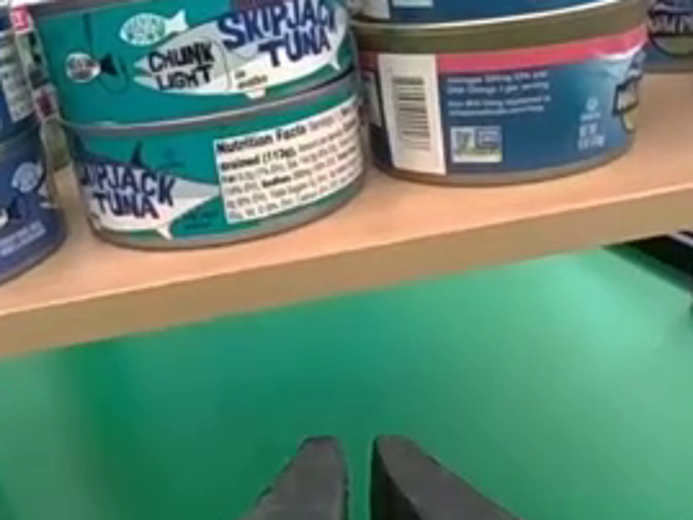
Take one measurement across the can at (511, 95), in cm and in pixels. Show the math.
Actual size ~ 4.3 cm
Opposite edges: (503, 22), (522, 181)
Size in pixels = sqrt((522 - 503)**2 + (181 - 22)**2) = 160 px
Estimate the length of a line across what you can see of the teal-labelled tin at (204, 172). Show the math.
Actual size ~ 7.9 cm
Opposite edges: (83, 195), (359, 144)
Size in pixels = sqrt((359 - 83)**2 + (195 - 144)**2) = 281 px
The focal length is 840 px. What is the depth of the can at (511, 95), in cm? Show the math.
Distance = focal length * actual size / size in pixels = 840 * 4.3 / 160 = 22.6 cm
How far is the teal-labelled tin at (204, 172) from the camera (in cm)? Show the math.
Distance = focal length * actual size / size in pixels = 840 * 7.9 / 281 = 23.6 cm
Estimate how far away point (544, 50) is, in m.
0.22
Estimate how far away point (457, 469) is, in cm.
35.8
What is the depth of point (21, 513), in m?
0.37
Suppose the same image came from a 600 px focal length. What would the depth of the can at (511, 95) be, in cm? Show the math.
Distance = focal length * actual size / size in pixels = 600 * 4.3 / 160 = 16.1 cm
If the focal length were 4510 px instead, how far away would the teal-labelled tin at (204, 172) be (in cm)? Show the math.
Distance = focal length * actual size / size in pixels = 4510 * 7.9 / 281 = 126.8 cm
